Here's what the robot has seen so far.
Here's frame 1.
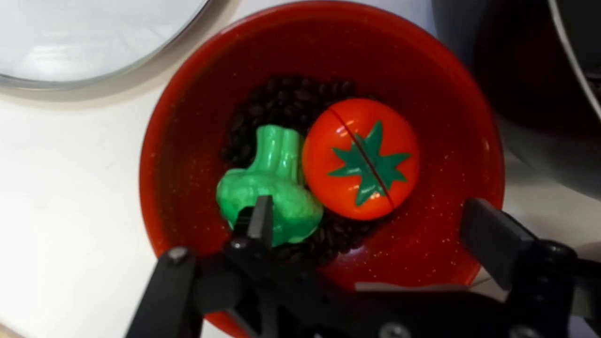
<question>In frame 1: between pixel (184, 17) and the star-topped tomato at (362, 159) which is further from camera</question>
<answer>pixel (184, 17)</answer>
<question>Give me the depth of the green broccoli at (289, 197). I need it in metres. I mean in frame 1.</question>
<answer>0.173 metres</answer>
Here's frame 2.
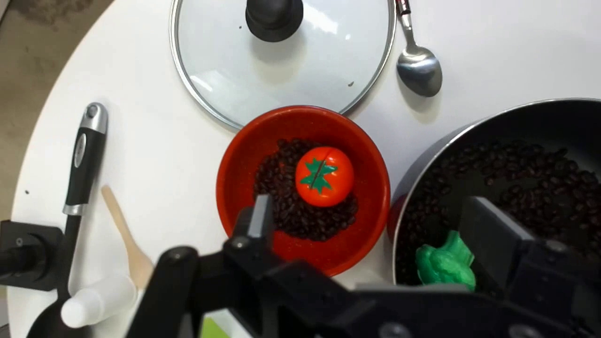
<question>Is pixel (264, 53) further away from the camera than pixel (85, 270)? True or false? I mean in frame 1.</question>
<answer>false</answer>
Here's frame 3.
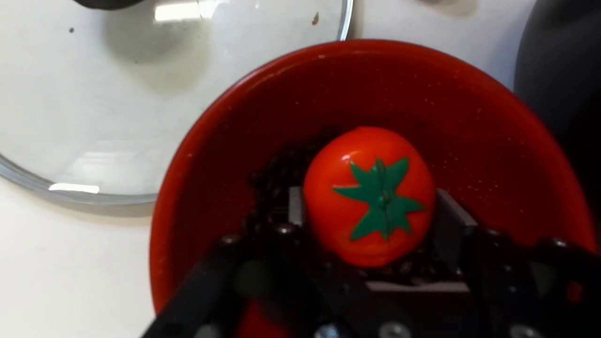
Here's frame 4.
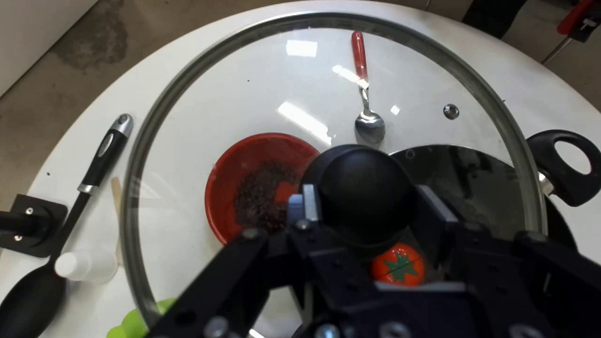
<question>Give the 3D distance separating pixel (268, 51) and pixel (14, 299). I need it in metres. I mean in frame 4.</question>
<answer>0.484 metres</answer>
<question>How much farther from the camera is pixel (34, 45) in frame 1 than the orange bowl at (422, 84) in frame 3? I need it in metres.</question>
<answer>0.062 metres</answer>
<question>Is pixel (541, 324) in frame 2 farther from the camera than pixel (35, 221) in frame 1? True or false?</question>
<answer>false</answer>
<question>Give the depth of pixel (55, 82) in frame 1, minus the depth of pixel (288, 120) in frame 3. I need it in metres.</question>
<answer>0.047 metres</answer>
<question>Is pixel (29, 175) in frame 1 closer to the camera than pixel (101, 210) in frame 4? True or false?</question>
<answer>true</answer>
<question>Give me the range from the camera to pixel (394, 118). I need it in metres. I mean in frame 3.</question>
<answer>0.156 metres</answer>
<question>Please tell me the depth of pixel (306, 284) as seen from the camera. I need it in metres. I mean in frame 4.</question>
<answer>0.108 metres</answer>
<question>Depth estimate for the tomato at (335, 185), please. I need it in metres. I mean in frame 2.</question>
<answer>0.322 metres</answer>
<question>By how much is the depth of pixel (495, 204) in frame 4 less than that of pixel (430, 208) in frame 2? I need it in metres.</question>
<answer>0.132 metres</answer>
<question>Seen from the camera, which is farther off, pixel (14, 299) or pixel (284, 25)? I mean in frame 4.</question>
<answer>pixel (14, 299)</answer>
